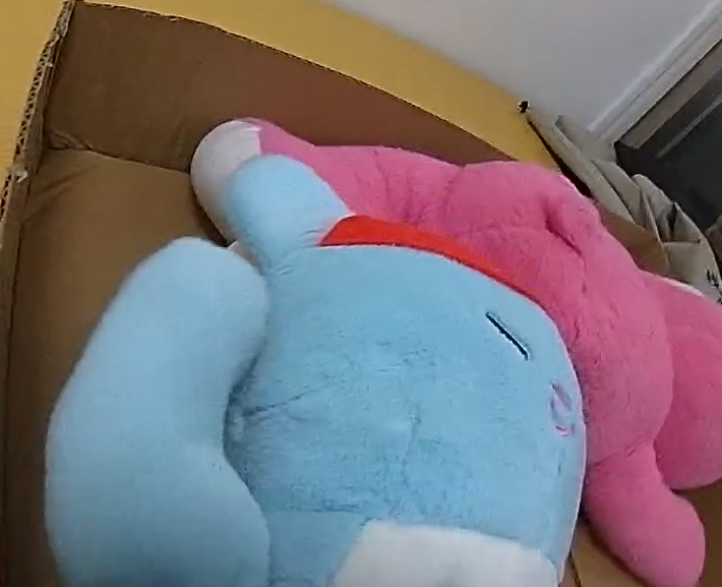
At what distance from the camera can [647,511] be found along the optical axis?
295mm

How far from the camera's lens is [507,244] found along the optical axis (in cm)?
24.3

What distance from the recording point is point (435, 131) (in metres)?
0.317

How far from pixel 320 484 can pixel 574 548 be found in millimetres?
244

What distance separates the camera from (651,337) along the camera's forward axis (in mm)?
276

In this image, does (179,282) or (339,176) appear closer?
(179,282)

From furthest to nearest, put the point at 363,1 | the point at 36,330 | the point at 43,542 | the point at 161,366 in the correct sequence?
the point at 363,1 → the point at 36,330 → the point at 43,542 → the point at 161,366

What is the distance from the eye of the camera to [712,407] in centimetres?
31.0

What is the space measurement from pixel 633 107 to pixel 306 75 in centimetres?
89.0

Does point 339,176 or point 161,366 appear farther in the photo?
point 339,176

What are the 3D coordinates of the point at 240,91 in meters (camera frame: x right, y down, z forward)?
(-0.052, -0.096, 0.279)

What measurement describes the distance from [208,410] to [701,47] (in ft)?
3.595

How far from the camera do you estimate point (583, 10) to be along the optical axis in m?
0.810

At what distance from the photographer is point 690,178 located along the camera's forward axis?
1.003 metres

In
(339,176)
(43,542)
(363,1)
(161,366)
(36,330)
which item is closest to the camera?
(161,366)

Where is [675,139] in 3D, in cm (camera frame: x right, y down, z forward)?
(57.1, -30.5, 102.1)

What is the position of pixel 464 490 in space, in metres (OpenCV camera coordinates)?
(0.020, 0.036, 0.112)

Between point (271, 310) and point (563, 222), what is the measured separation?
164mm

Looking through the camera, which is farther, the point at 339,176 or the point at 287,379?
the point at 339,176

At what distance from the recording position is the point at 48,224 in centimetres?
23.1

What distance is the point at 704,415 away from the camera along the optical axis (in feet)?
1.014

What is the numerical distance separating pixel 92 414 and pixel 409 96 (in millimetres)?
569

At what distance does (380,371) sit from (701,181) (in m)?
1.081
